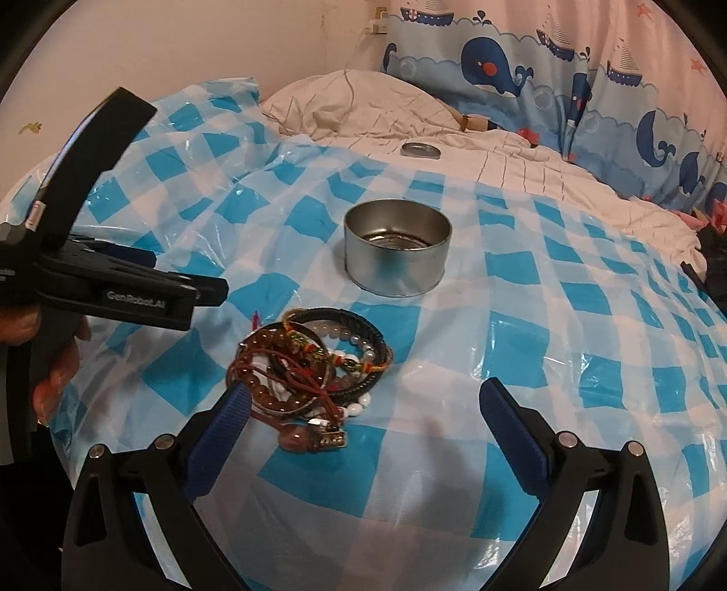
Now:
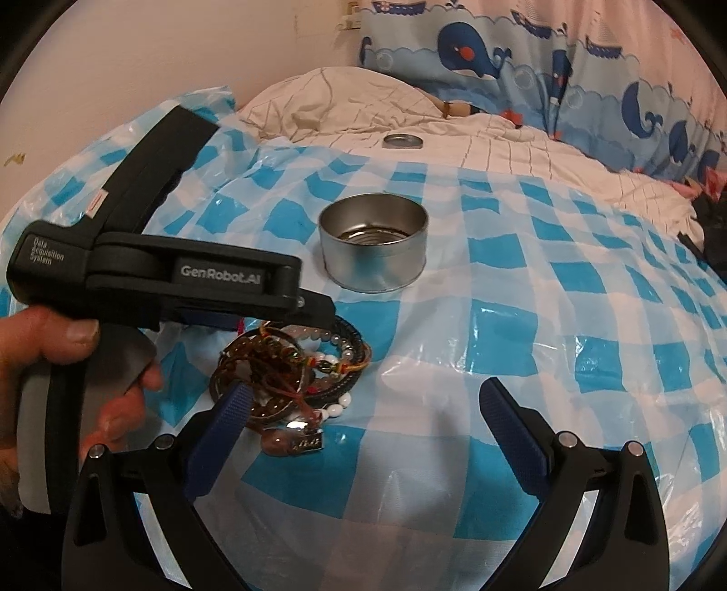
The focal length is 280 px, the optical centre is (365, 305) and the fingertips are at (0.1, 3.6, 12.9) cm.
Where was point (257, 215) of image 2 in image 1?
[279, 209]
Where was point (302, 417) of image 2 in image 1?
[324, 414]
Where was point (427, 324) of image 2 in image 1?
[447, 331]
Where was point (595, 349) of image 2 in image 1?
[599, 368]
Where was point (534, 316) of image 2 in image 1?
[546, 332]
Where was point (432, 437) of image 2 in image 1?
[451, 439]
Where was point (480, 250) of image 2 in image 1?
[496, 264]
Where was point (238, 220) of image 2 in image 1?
[258, 213]
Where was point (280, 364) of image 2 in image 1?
[300, 360]
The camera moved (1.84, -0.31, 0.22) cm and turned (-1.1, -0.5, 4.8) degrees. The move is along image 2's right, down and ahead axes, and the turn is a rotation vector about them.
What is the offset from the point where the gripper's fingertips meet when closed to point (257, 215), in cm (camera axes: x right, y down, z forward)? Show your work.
Same point in image 1: (279, 209)
Lens distortion: too large to triangulate
Depth by eye ~ 28.7 cm
Right of the camera ~ -12.1 cm
Down from the camera ~ -10.1 cm
Offset = (right, down, depth) - fingertips = (-12.1, -10.1, 28.7) - (0.1, 3.6, 12.9) = (-12.2, -13.7, 15.8) cm
Is that point where the fingertips would close? no
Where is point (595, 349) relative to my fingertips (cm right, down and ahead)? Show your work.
Same point in image 1: (599, 368)
Lens distortion: too large to triangulate
Depth by eye ~ 17.7 cm
Right of the camera ~ 19.7 cm
Down from the camera ~ 3.8 cm
Offset = (right, down, depth) - fingertips = (19.7, 3.8, 17.7) - (0.1, 3.6, 12.9) = (19.6, 0.2, 4.8) cm
Is that point where the fingertips would close? no
